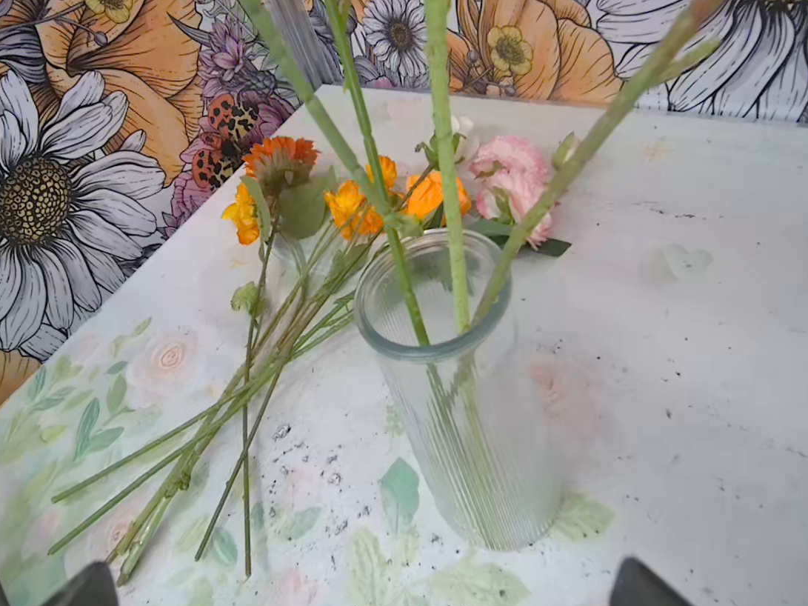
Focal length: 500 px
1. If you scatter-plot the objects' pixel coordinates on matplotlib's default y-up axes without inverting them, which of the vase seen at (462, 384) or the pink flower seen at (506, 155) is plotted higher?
The vase
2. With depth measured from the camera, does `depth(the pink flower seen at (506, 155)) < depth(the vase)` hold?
No
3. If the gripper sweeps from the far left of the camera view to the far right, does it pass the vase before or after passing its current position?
After
